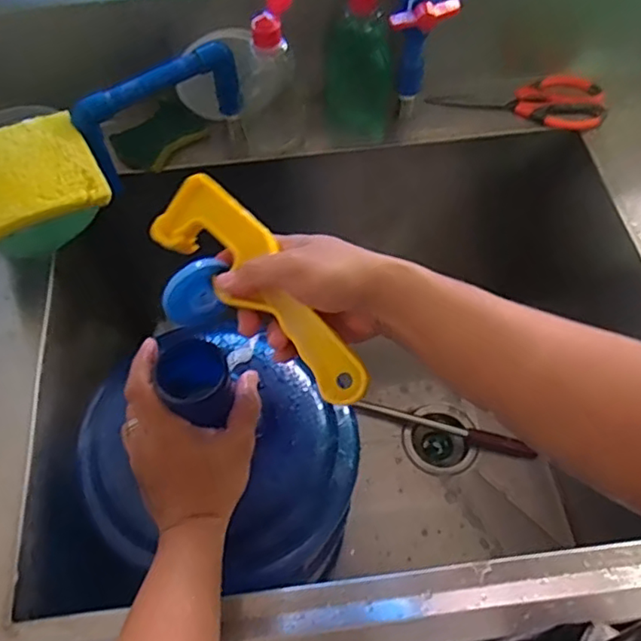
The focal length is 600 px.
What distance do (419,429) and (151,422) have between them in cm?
58.0

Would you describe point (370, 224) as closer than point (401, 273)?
No

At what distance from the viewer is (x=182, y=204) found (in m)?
0.435

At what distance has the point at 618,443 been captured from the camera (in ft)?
1.043

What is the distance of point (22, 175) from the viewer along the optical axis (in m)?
0.536

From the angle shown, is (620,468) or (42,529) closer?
(620,468)

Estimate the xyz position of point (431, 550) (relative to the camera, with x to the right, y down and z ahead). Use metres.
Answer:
(0.154, 0.321, 0.829)

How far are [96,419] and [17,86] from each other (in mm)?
519

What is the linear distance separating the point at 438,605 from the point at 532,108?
0.564 m

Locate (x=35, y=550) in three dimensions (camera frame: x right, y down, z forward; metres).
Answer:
(-0.239, 0.193, 0.490)

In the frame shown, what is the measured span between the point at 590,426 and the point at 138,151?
577 millimetres

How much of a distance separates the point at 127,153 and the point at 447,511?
64.2 cm

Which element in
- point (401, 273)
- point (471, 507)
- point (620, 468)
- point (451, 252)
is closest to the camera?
point (620, 468)

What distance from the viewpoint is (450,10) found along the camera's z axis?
57.8 cm

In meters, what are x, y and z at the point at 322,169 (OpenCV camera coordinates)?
(0.003, -0.316, 1.260)

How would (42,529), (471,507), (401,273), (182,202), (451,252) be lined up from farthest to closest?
(451,252)
(471,507)
(42,529)
(182,202)
(401,273)

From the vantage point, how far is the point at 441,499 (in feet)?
2.840

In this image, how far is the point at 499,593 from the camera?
17.30 inches

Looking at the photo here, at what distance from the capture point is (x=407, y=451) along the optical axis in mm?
911

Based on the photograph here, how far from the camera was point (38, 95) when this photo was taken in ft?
2.679

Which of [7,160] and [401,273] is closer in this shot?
[401,273]

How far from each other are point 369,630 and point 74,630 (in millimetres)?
218

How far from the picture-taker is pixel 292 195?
1.291 metres
